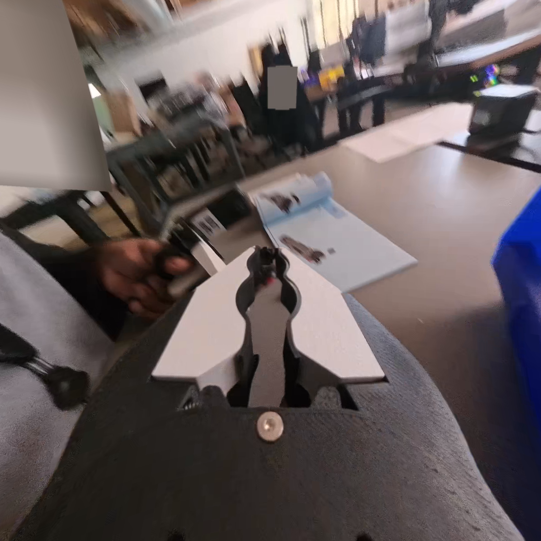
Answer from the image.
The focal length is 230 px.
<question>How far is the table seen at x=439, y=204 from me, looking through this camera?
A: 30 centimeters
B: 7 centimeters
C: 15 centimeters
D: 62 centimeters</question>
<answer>A</answer>
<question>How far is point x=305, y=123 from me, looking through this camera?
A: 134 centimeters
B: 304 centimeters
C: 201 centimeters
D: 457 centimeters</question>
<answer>A</answer>
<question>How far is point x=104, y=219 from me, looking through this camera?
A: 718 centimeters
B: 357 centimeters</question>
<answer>B</answer>
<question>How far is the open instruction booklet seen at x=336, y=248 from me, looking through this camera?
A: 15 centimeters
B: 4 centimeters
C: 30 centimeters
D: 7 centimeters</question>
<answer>C</answer>
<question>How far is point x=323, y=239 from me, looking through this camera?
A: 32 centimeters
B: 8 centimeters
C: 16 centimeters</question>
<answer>A</answer>
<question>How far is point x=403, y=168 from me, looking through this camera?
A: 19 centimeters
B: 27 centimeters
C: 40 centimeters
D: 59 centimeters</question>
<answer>C</answer>
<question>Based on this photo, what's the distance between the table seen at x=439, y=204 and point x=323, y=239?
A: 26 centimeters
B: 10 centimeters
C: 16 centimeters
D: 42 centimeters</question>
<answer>C</answer>
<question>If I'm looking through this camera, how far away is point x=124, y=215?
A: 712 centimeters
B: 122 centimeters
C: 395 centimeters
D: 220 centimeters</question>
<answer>D</answer>
